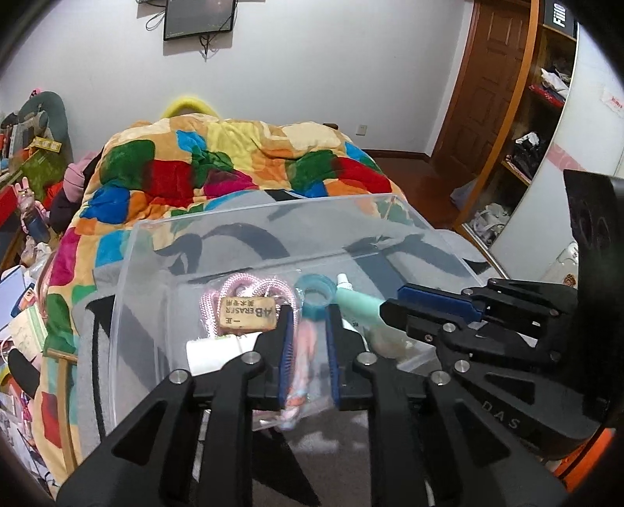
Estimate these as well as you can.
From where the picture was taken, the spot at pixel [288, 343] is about 94 mm away.
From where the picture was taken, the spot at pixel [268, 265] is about 237 mm away.
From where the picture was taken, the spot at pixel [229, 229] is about 191 mm away.
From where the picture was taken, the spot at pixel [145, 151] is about 438 mm away.
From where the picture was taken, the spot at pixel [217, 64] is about 1013 mm away.
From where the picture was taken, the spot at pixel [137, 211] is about 424 mm away.
